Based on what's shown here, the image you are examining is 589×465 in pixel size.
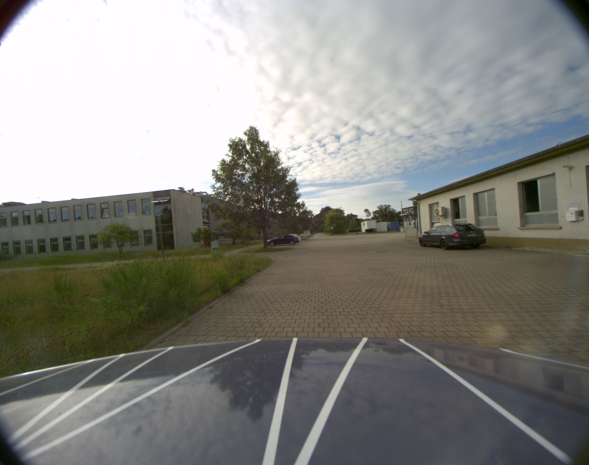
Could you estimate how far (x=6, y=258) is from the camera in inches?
983

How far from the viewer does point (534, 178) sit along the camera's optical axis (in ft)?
30.8

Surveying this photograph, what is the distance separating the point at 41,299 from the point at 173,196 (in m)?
22.7

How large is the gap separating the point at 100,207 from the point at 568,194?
1589 inches

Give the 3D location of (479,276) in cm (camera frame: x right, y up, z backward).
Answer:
(543, -124, -610)

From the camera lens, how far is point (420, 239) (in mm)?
14668

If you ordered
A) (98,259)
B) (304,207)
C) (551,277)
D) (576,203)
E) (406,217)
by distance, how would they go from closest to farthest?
(551,277), (576,203), (98,259), (304,207), (406,217)

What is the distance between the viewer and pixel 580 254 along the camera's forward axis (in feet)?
26.0

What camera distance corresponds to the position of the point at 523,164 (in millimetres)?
9488

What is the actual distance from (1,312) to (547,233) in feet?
59.4

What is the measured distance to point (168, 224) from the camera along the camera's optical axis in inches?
1109

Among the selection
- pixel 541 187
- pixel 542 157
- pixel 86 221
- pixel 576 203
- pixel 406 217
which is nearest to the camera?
pixel 576 203

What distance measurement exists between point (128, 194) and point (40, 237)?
1444cm

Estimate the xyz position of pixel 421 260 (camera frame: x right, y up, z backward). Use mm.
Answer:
(5914, -1199, -9711)

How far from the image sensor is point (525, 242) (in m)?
10.0

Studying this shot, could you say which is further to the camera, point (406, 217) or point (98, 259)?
point (406, 217)

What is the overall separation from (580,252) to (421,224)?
12319 millimetres

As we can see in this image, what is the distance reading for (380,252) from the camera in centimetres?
1477

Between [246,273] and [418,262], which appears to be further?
[418,262]

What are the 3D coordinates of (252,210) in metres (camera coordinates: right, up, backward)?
(-4.08, 2.33, -19.76)

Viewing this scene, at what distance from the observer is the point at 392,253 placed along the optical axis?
1373 centimetres

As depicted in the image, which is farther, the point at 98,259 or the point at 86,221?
the point at 86,221

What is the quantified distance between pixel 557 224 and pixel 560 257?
5.50ft
